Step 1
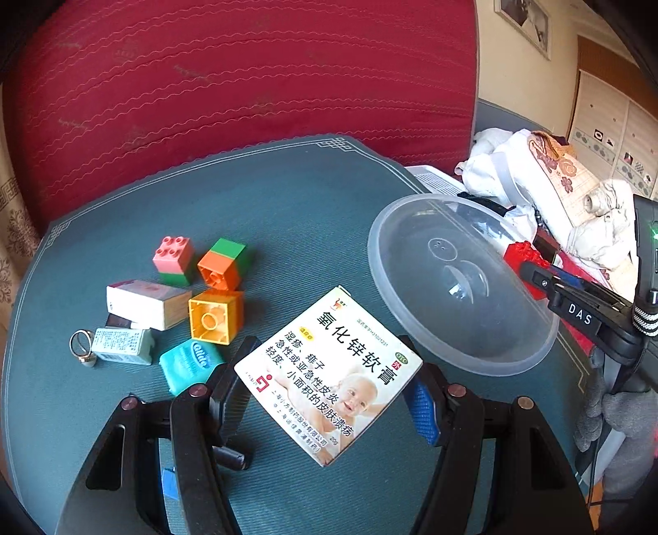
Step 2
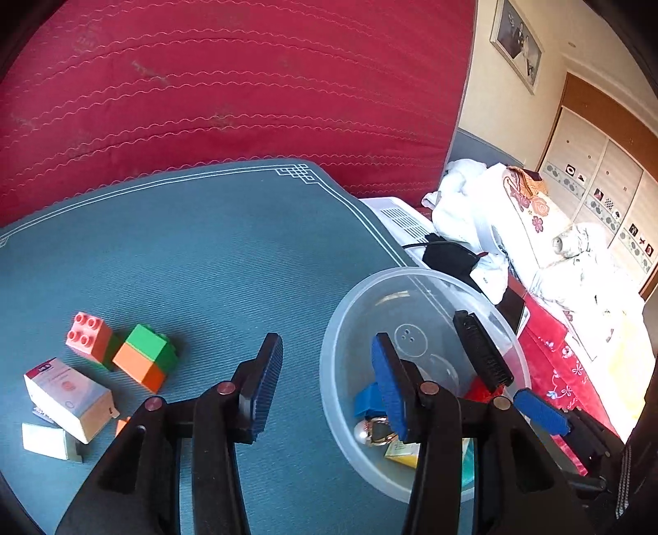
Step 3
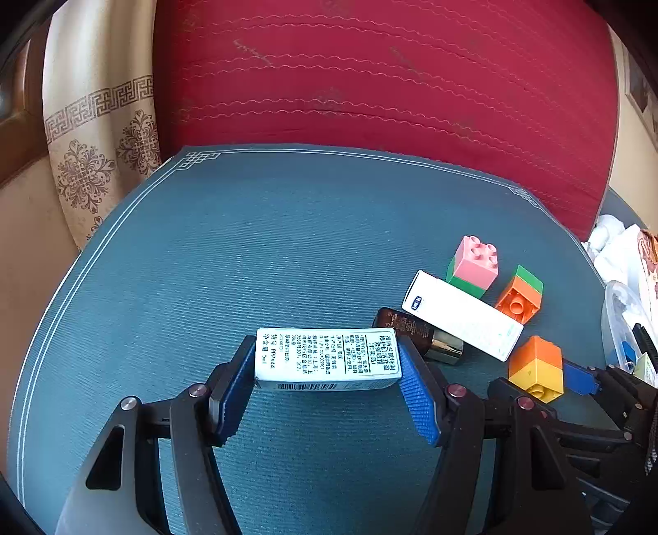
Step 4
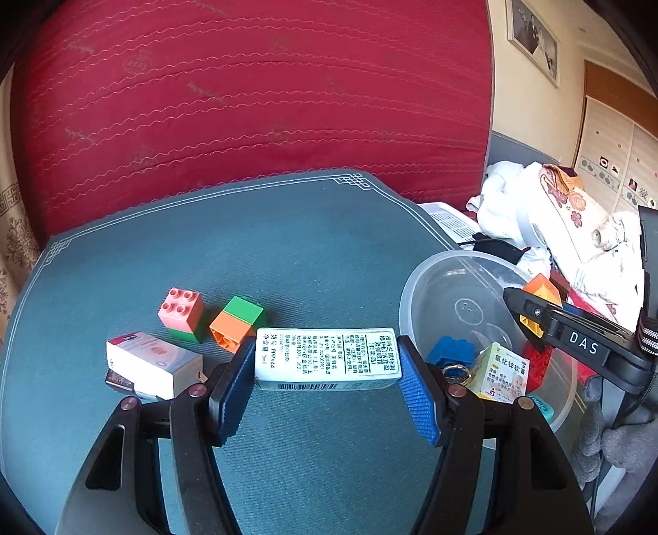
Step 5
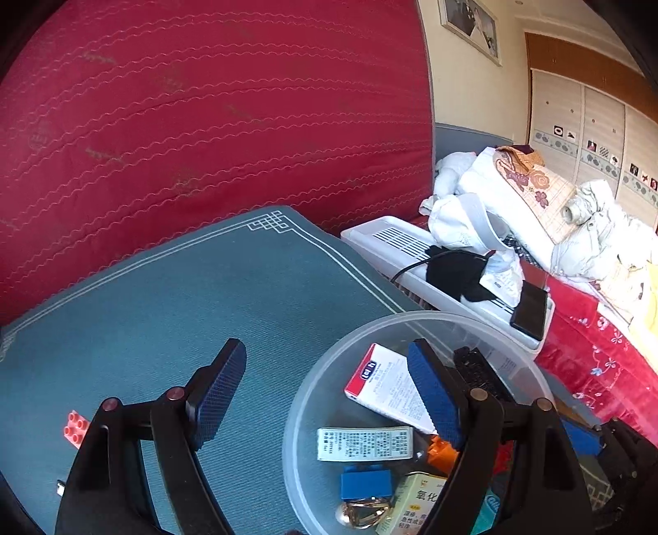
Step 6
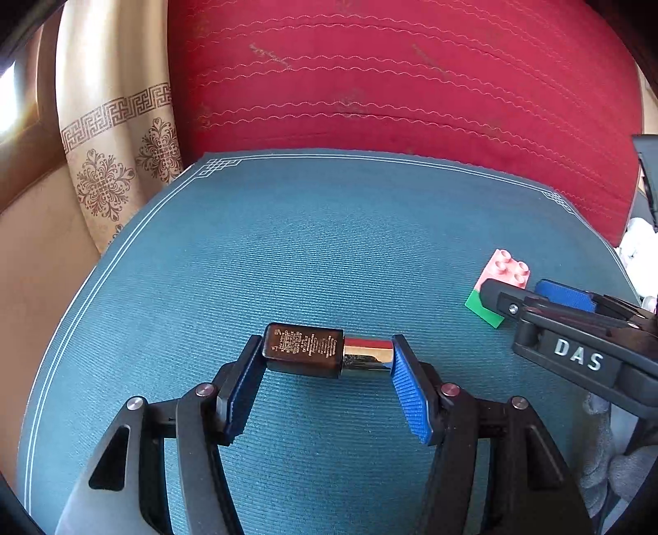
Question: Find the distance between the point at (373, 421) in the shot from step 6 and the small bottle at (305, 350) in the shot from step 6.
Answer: 5.5 cm

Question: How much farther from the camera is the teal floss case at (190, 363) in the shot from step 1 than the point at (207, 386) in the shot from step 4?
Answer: 9.3 cm

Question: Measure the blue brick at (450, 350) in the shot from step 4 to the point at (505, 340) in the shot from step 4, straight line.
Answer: 9.7 cm

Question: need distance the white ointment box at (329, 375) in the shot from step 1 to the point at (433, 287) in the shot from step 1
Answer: 20.0 cm

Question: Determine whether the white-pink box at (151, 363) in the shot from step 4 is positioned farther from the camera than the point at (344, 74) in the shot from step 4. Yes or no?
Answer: no

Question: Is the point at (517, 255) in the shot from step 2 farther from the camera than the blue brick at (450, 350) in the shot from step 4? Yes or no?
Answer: yes

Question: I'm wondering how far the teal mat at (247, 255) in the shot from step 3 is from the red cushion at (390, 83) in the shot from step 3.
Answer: 47.0 cm

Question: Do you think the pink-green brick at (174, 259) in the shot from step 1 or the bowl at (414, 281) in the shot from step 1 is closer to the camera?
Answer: the pink-green brick

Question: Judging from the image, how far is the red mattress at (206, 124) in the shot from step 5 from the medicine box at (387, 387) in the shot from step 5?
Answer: 54.8 cm

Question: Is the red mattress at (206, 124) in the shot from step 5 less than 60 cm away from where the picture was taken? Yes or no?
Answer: yes

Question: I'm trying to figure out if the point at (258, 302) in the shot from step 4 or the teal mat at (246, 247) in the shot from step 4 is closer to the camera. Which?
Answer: the point at (258, 302) in the shot from step 4

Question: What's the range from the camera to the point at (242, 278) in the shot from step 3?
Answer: 18.5 cm

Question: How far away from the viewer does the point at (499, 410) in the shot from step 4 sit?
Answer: 6.4 cm

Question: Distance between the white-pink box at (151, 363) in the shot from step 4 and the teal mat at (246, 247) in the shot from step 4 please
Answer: 20.4 cm

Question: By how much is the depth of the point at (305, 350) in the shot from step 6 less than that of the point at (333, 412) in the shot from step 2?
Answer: 4.2 cm

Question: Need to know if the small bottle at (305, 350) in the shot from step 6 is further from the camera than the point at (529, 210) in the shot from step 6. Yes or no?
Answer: no

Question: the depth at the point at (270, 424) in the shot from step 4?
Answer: 16.3 cm

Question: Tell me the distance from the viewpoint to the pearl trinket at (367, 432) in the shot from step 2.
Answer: 15.0 cm

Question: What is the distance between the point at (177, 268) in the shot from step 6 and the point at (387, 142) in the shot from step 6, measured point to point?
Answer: 44.0 cm

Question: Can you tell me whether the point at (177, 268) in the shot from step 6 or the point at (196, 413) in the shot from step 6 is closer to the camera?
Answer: the point at (196, 413) in the shot from step 6

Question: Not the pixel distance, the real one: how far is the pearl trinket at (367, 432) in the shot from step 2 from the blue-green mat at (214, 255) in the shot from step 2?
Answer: 23.1 cm

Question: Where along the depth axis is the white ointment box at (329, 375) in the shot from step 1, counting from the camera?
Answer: 7.9 cm

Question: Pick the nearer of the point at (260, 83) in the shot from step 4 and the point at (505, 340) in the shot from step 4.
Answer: the point at (505, 340) in the shot from step 4

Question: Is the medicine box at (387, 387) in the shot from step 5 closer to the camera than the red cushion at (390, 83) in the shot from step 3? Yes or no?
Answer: yes

